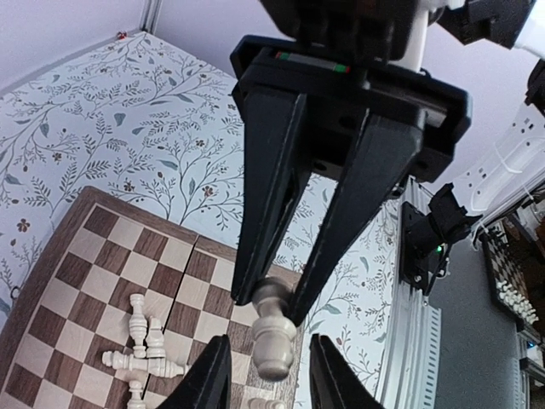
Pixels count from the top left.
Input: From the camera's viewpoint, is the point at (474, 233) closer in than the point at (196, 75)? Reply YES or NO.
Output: NO
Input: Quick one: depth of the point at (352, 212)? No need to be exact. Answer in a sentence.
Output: It's about 88mm away.
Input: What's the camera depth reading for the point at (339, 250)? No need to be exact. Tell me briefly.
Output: About 89mm.
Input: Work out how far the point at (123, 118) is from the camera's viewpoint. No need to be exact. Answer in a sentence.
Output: It's roughly 394mm from the lens.
